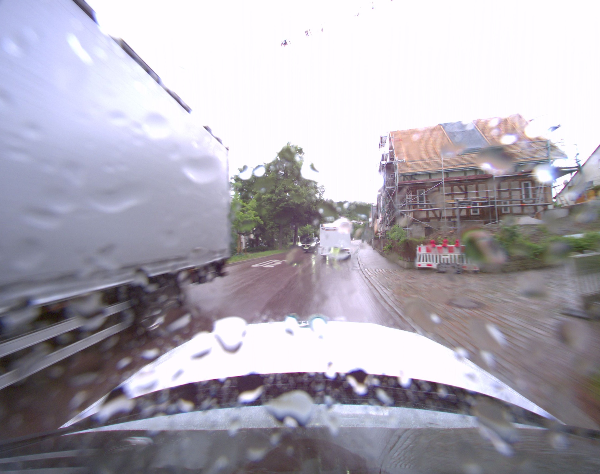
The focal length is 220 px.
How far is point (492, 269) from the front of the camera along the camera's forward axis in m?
8.23

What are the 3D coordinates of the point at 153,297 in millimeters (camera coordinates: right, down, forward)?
(-2285, 931, 3409)

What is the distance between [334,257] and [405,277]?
766 centimetres

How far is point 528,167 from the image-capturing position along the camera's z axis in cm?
1589

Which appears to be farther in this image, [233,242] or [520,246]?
[520,246]

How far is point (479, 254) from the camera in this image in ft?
27.7

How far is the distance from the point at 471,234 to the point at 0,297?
43.1 feet

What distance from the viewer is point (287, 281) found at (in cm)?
805

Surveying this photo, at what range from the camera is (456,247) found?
8.91 meters

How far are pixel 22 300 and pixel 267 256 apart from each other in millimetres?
16317

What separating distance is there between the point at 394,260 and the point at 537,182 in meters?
12.9

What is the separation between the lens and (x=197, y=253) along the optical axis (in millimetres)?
4567

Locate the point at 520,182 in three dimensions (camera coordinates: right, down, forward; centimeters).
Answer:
(1537, -371, 1596)

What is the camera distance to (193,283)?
4.44 metres

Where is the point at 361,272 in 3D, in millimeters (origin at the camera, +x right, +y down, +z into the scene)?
(2543, 1609, 10023)

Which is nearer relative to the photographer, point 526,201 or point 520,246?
point 520,246

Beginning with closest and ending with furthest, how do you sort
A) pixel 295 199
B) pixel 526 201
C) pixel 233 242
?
pixel 233 242 → pixel 526 201 → pixel 295 199

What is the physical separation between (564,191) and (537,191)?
88.2 feet

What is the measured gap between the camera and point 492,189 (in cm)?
1633

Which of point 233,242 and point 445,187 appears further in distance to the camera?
point 445,187

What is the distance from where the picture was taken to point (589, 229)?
162 inches

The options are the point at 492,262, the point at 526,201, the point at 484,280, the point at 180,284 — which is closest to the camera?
the point at 180,284

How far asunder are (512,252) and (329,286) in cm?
987
